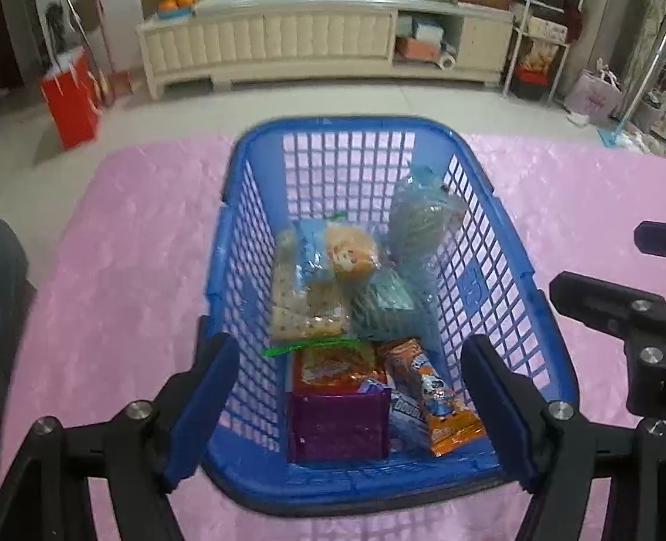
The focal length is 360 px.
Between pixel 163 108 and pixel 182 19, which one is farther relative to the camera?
pixel 163 108

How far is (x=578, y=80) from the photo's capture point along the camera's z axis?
1329 mm

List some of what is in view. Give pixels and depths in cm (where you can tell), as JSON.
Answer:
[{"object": "cracker bag", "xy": [307, 311], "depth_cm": 26.0}, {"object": "orange snack bar", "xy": [430, 396], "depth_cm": 22.8}, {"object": "blue plastic basket", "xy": [249, 258]}, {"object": "red-orange pack", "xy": [337, 367], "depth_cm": 27.7}, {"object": "pink tablecloth", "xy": [108, 258], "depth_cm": 34.3}, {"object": "long cream cabinet", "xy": [325, 41], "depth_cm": 131.1}]

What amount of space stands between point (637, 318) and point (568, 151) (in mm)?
538

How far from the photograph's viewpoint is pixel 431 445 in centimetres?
20.8

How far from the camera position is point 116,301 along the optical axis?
0.313 meters

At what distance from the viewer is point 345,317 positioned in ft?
0.852

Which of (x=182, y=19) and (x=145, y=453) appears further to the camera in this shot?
(x=182, y=19)

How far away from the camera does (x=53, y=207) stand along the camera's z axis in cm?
101.0

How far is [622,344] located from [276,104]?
1.418 m

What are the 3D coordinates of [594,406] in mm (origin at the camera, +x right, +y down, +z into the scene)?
(236, 132, 248)

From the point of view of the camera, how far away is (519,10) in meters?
1.169

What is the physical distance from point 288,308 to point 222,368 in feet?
0.546

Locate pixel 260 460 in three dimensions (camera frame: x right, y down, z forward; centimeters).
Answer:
(-4.1, 10.7, 17.9)

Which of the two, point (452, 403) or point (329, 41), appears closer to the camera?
point (452, 403)

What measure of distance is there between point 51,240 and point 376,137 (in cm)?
116.6

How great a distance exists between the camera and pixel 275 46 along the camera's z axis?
1.309m

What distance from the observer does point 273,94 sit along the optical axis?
4.592 ft
